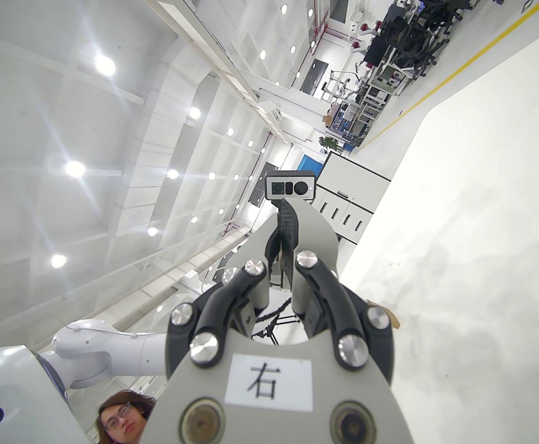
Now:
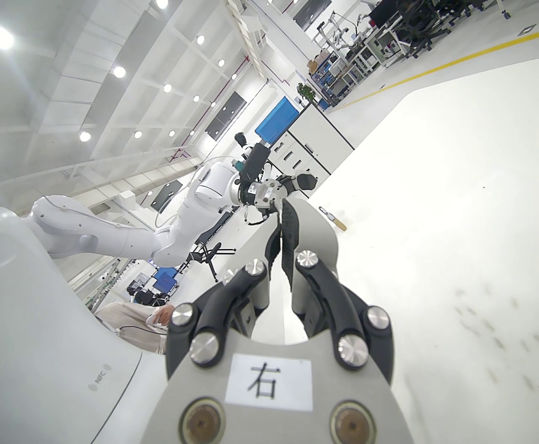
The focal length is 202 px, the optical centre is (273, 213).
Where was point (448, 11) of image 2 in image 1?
[438, 24]
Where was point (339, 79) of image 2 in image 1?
[356, 121]
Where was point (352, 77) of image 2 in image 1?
[367, 115]
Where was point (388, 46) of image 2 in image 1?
[392, 77]
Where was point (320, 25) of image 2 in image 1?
[323, 85]
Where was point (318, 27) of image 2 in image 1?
[322, 88]
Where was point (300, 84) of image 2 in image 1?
[320, 138]
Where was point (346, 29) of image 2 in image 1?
[347, 80]
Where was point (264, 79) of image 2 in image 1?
[288, 144]
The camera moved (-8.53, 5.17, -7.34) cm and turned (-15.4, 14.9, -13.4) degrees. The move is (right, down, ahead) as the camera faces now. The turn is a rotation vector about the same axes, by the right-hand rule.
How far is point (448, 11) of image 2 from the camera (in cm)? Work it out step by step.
Same point in image 1: (438, 24)
Lens distortion: too large to triangulate
Depth by eye ≈ 291.2 cm
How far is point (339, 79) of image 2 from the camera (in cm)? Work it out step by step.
Same point in image 1: (356, 121)
Lens distortion: small
With the camera's turn undone = (356, 121) rotated by (15.4, -14.9, 13.4) degrees = (334, 76)
Shift in x = 334 − 339 = -5 px, too small to triangulate
Depth by eye ≈ 526.1 cm
